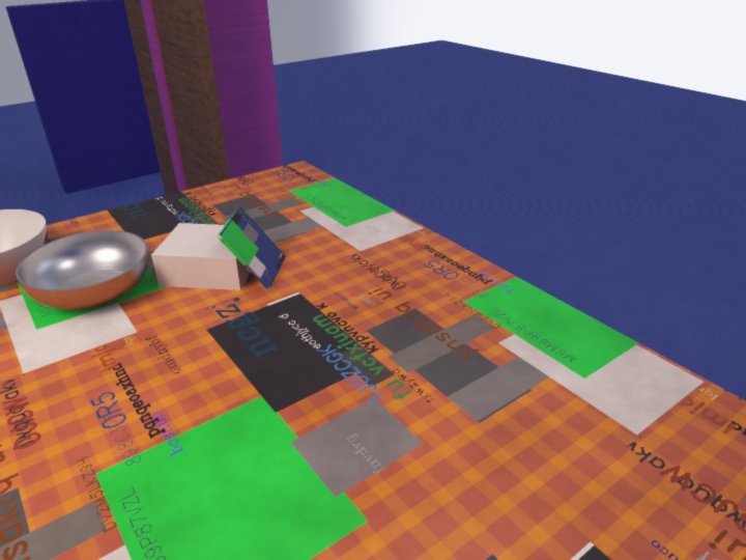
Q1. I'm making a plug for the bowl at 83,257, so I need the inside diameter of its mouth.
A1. approximately 4.9 inches

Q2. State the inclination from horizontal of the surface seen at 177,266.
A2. approximately 90 deg

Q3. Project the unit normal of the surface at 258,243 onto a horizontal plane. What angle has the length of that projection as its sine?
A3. approximately 53 deg

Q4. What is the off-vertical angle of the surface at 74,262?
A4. approximately 45 deg

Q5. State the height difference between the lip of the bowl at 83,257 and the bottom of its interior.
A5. approximately 1.5 inches

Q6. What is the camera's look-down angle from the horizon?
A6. approximately 32 deg

